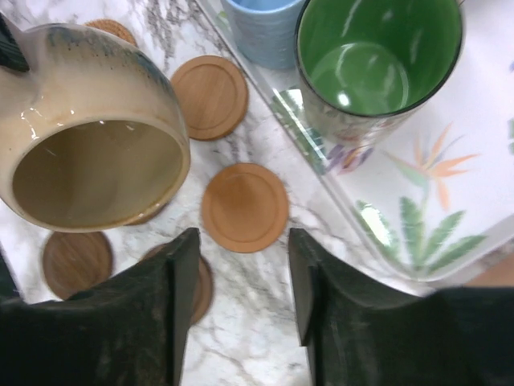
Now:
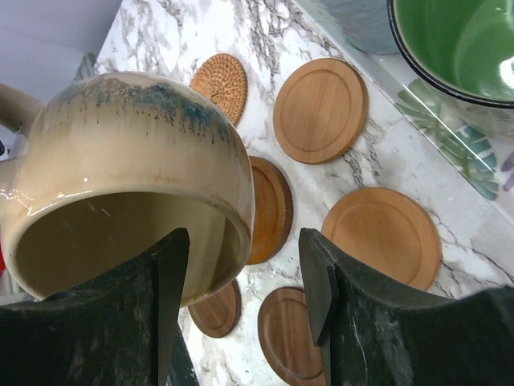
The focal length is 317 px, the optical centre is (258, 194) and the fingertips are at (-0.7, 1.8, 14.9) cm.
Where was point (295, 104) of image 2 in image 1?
[189, 88]
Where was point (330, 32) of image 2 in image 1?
[226, 37]
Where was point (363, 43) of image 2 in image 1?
[252, 53]
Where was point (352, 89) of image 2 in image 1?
[238, 87]
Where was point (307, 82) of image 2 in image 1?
[201, 72]
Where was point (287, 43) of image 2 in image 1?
[184, 33]
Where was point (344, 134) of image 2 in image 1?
[229, 120]
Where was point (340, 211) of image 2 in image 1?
[220, 179]
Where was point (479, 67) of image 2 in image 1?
[322, 91]
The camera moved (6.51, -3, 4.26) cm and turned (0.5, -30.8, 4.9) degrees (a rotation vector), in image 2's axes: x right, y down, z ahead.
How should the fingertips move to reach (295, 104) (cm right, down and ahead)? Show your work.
Match in image 1: (189, 88)
Lens distortion: small
Without the rotation = (189, 88) rotated by (-0.5, 30.8, -4.9) degrees = (355, 88)
Shift in x = 355 - 295 = 60 px
Pixels from centre = 355 - 258 = 97 px
Depth = (focal length · move right - pixels from centre · move ahead) / shift = (317 · 6.51 - 97 · 4.26) / 60 = (2063.67 - 413.22) / 60 = 1650.45 / 60 = 27.5 cm
Right of the camera = (x - centre x) · depth / focal length = (295 - 258) · 27.5 / 317 = 3.2 cm
Down from the camera = (y - centre y) · depth / focal length = (104 - 194) · 27.5 / 317 = -7.8 cm
Offset = (right, down, depth) - fingertips = (3.2, -7.8, 27.5) - (-0.7, 1.8, 14.9) = (3.9, -9.6, 12.6) cm
Between the fingers? no
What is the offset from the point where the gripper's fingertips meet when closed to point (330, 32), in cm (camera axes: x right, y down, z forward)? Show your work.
Match in image 1: (226, 37)
Lens distortion: small
Without the rotation = (226, 37) rotated by (-0.5, 30.8, -4.9) degrees = (390, 23)
Shift in x = 390 - 330 = 60 px
Pixels from centre = 390 - 258 = 132 px
Depth = (focal length · move right - pixels from centre · move ahead) / shift = (317 · 6.51 - 132 · 4.26) / 60 = (2063.67 - 562.32) / 60 = 1501.35 / 60 = 25.0 cm
Right of the camera = (x - centre x) · depth / focal length = (330 - 258) · 25.0 / 317 = 5.7 cm
Down from the camera = (y - centre y) · depth / focal length = (32 - 194) · 25.0 / 317 = -12.8 cm
Offset = (right, down, depth) - fingertips = (5.7, -12.8, 25.0) - (-0.7, 1.8, 14.9) = (6.4, -14.6, 10.1) cm
Between the fingers? no
